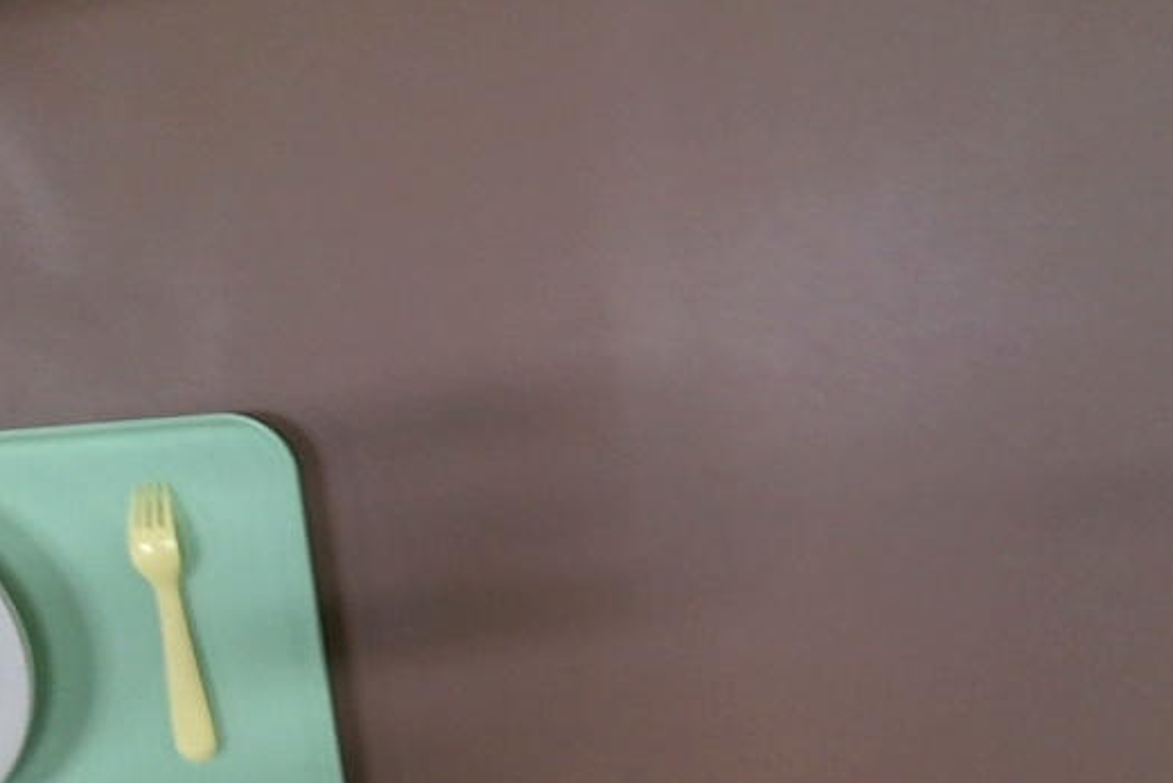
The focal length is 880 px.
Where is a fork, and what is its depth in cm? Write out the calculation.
Position in the image: (154, 542)
Endpoints: (143, 483), (194, 761)
Size in pixels = sqrt((194 - 143)**2 + (761 - 483)**2) = 283 px
Actual size ~ 15.9 cm
Depth = focal length * actual size / size in pixels = 880 * 15.9 / 283 = 49.4 cm
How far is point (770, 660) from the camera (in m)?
0.488
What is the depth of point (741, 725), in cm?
49.5
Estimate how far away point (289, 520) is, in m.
0.471
